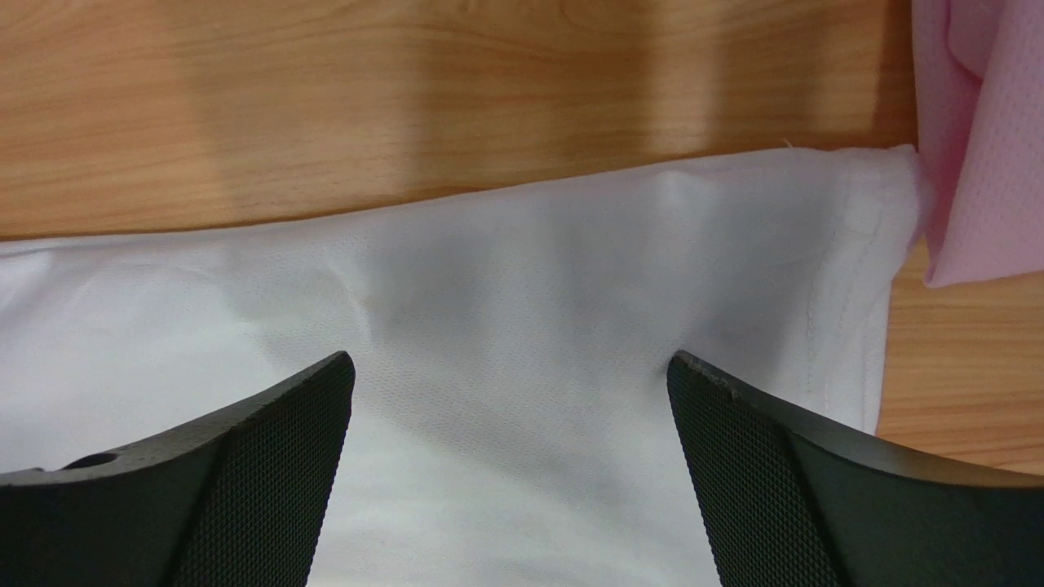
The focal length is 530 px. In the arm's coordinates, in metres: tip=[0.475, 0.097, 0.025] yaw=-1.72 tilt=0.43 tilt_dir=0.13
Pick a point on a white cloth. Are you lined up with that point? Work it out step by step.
White cloth: at (512, 300)
Spot straight below the gripper: (516, 339)
Offset right in the image ≈ -0.001 m
Offset up in the image ≈ 0.013 m
Image right, in the arm's axes = (cos(yaw), sin(yaw)) = (cos(-1.72), sin(-1.72)) = (-0.149, -0.989)
Image up, in the arm's axes = (-sin(yaw), cos(yaw)) = (0.989, -0.149)
Move = offset right × image right + offset up × image up = -0.001 × (-0.149, -0.989) + 0.013 × (0.989, -0.149) = (0.013, -0.001) m
New position = tip + move = (0.475, 0.097) + (0.013, -0.001) = (0.488, 0.096) m
Distance to move = √(0.013² + (-0.001)²) = 0.013 m
Lined up (within 0.02 m)? 0.013 < 0.02, so yes
